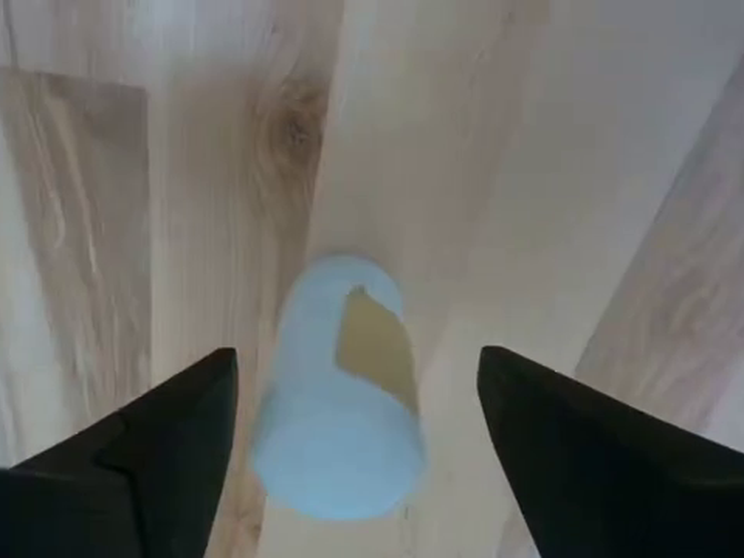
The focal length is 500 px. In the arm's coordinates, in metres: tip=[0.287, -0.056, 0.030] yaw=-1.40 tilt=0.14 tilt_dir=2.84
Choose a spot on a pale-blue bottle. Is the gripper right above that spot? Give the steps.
Pale-blue bottle: pixel (335, 419)
Going straight down, the gripper lands at: (357, 372)
Offset right in the image: about -0.004 m
Offset up in the image: about 0.004 m
Image right, in the arm's axes = (cos(yaw), sin(yaw)) = (cos(-1.40), sin(-1.40)) = (0.170, -0.985)
Image up, in the arm's axes = (-sin(yaw), cos(yaw)) = (0.985, 0.170)
Move = offset right * image right + offset up * image up = -0.004 * (0.170, -0.985) + 0.004 * (0.985, 0.170) = (0.003, 0.005) m
New position = tip + move = (0.287, -0.056) + (0.003, 0.005) = (0.290, -0.051) m
Length of the move = sqrt(0.003^2 + 0.005^2) = 0.006 m
Lined up (within 0.02 m)? 0.006 < 0.02, so yes
